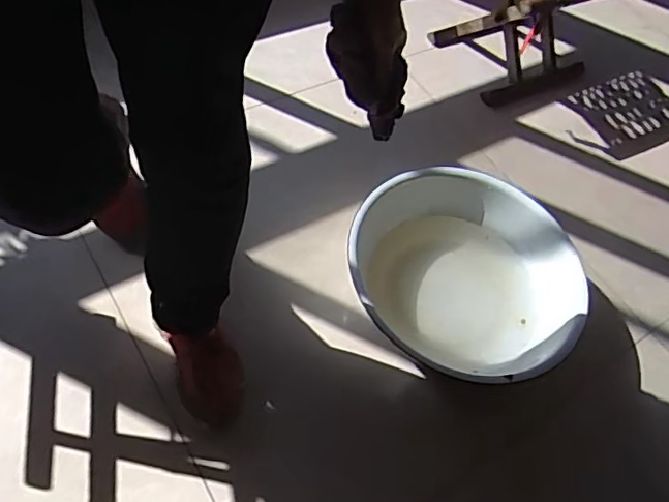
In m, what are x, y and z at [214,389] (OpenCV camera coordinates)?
(-0.176, 0.203, 0.851)

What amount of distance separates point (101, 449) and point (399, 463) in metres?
0.443

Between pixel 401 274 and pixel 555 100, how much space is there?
2.302ft

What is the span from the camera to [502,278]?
3.466 feet

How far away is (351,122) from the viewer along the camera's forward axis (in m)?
1.227

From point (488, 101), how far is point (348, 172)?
414mm

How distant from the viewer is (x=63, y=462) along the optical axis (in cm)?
79.6

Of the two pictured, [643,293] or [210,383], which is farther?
[643,293]

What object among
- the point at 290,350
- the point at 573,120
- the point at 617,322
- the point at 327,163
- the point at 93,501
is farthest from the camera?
the point at 573,120

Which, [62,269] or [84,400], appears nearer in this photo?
[84,400]

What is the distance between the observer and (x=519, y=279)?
103.4 cm

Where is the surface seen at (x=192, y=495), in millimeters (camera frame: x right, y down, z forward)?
(-195, 335, 803)

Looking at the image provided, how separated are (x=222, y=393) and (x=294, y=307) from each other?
20.6cm

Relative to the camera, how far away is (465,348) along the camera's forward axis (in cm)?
105.3

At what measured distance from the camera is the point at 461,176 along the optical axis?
3.535ft

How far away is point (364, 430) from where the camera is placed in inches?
36.85

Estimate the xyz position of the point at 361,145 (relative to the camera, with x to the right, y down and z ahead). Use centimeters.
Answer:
(5.7, -22.4, 122.5)

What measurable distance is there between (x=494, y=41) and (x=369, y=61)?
0.958 m

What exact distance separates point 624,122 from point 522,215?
561 mm

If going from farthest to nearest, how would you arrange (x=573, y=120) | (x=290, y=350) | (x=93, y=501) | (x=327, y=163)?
(x=573, y=120) → (x=327, y=163) → (x=290, y=350) → (x=93, y=501)

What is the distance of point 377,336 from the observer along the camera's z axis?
101.8 centimetres

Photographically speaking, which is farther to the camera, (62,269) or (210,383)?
(62,269)

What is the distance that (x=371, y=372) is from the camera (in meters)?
0.967
